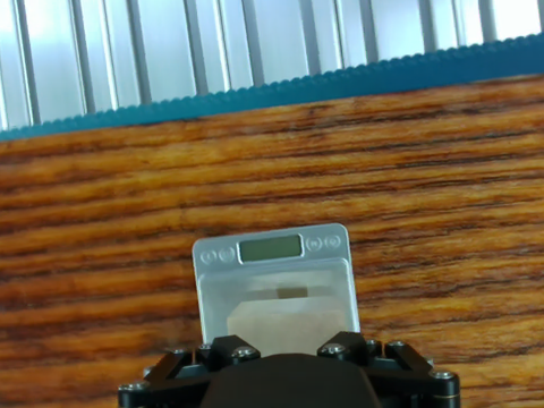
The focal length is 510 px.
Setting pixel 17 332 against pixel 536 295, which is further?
pixel 17 332

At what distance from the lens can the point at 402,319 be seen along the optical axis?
1.142 feet

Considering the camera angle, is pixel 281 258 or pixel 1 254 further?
pixel 1 254

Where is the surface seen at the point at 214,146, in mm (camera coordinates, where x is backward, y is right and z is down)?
(-357, -40, -40)

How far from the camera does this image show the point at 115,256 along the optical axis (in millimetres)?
361

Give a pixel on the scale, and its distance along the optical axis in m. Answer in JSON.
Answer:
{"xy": [270, 249], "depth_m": 0.343}

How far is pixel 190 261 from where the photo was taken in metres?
0.358

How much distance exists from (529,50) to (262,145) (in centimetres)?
19.2

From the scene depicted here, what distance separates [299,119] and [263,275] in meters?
0.110

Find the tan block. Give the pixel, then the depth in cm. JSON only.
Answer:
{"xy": [282, 324], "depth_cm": 34.2}

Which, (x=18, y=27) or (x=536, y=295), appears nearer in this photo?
(x=536, y=295)

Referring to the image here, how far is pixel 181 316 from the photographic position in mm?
358

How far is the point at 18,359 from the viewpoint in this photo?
0.366m

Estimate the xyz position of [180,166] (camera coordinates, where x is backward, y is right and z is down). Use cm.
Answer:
(-35.8, -6.3, -2.6)

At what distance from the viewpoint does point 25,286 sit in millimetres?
366

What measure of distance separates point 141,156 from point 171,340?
0.129m

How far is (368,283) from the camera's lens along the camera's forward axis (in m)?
0.350

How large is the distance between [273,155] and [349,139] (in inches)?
2.10

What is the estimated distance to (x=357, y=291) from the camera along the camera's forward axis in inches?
13.78
